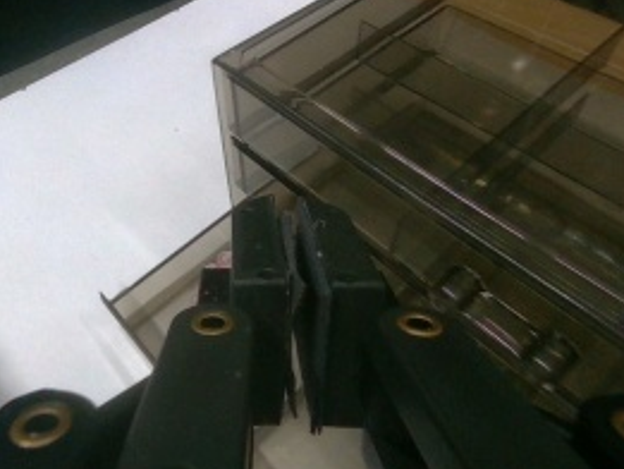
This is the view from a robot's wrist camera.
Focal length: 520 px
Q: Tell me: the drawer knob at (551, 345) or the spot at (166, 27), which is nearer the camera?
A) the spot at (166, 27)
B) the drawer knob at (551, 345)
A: B
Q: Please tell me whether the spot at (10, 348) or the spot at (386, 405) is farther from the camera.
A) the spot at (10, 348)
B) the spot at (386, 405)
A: A
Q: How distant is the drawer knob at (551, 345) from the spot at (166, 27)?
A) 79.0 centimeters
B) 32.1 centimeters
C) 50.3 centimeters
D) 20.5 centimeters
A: B
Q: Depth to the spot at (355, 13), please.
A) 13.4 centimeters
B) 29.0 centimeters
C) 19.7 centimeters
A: C
